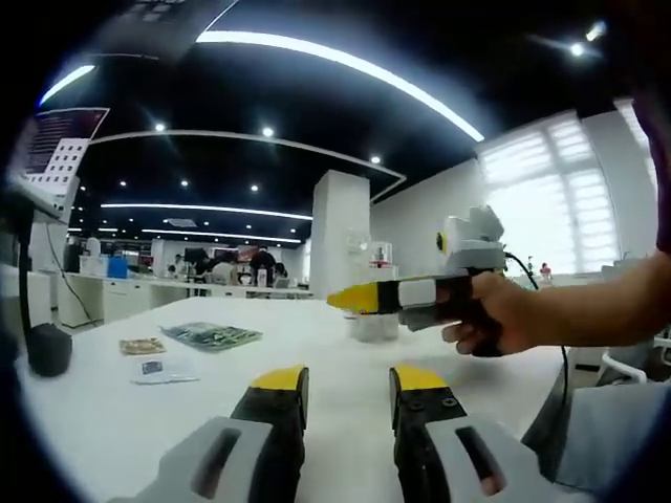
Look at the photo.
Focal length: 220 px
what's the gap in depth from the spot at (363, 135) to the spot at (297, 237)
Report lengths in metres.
approximately 2.79m
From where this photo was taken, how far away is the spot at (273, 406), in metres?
approximately 0.07m
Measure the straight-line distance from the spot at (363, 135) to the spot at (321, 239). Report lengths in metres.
approximately 1.55m
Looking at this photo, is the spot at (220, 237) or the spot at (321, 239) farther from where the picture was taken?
the spot at (220, 237)
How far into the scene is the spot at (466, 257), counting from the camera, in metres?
approximately 0.19m
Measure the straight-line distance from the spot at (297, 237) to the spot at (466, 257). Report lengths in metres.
approximately 5.25m
